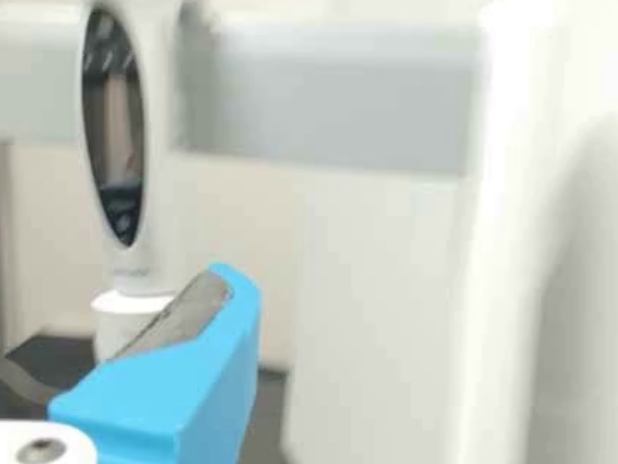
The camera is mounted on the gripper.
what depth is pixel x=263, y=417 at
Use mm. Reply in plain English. 678 mm from the camera.
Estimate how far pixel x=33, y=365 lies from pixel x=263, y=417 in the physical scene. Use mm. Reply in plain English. Estimated: 465 mm.
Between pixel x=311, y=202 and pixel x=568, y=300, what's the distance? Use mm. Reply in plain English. Just about 258 mm.
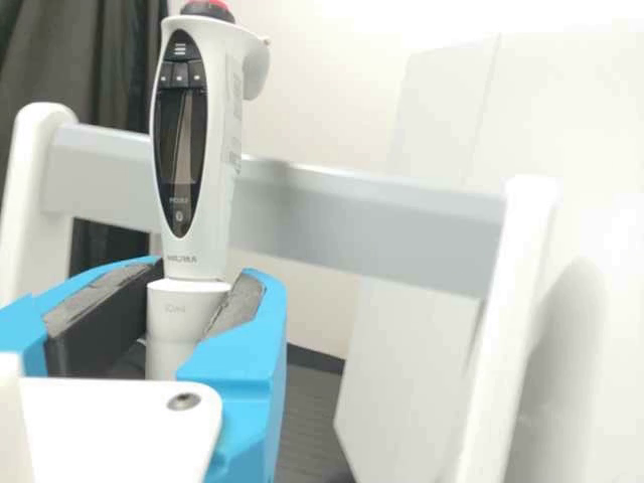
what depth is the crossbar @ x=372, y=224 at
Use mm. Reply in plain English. 219 mm from the camera.
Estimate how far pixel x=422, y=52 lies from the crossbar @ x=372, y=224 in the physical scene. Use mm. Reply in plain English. Estimated: 255 mm.
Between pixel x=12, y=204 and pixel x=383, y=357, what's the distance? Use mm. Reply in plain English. Just about 324 mm.
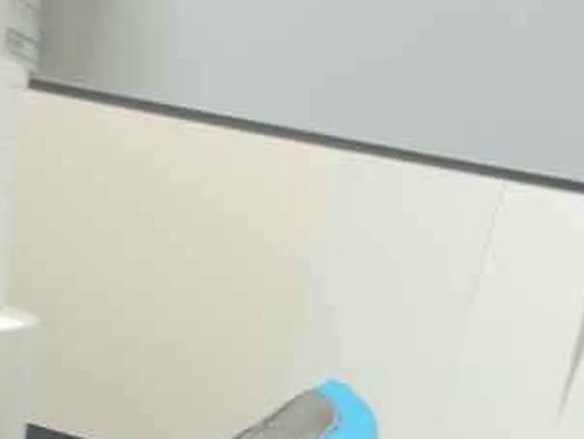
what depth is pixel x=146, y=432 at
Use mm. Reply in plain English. 1087 mm from the camera.
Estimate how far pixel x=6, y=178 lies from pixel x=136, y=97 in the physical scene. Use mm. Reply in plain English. Estimated: 33 mm.
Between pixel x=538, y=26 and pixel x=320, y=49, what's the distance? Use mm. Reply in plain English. Just about 42 mm.
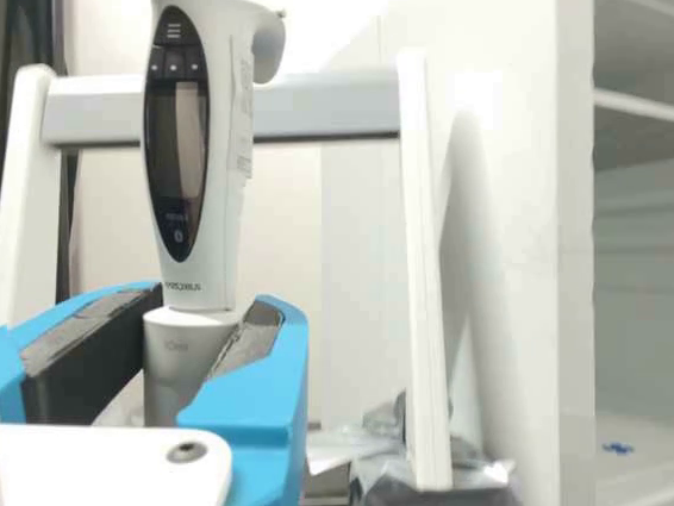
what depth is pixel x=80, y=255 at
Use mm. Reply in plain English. 1176 mm from the camera.
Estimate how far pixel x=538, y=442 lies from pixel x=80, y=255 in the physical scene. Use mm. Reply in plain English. Estimated: 1105 mm.
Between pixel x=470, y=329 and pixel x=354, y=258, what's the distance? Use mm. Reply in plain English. Just about 188 mm.
